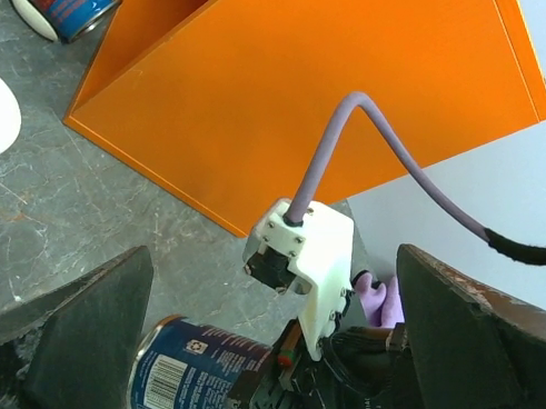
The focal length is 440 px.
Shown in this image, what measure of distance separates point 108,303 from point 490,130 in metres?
0.356

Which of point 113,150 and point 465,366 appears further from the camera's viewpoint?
point 113,150

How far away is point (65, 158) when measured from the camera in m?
0.371

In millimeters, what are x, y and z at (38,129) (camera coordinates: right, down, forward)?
(-195, -62, 359)

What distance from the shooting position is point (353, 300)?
0.259 meters

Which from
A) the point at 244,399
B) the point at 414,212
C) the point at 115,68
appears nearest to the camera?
the point at 244,399

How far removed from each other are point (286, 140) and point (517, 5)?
0.200 metres

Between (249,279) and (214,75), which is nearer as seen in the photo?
(214,75)

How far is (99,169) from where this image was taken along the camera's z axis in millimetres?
396

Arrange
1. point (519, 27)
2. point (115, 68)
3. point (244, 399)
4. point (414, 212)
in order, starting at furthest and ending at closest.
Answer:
point (414, 212) → point (115, 68) → point (519, 27) → point (244, 399)

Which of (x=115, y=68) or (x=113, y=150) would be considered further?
(x=115, y=68)

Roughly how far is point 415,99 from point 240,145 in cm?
15.6

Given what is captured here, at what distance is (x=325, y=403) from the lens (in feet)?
0.730

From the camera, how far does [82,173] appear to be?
380 mm

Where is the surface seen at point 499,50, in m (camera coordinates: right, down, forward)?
(0.162, -0.110, 0.304)

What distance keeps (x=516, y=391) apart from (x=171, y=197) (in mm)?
417

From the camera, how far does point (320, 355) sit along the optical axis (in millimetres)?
226

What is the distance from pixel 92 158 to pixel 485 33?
335 millimetres

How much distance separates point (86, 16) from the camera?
14.97 inches

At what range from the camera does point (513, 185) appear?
73.3 centimetres

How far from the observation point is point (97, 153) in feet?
1.311

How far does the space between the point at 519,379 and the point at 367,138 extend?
0.327 metres

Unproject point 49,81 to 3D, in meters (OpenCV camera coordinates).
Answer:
(-0.198, -0.109, 0.382)
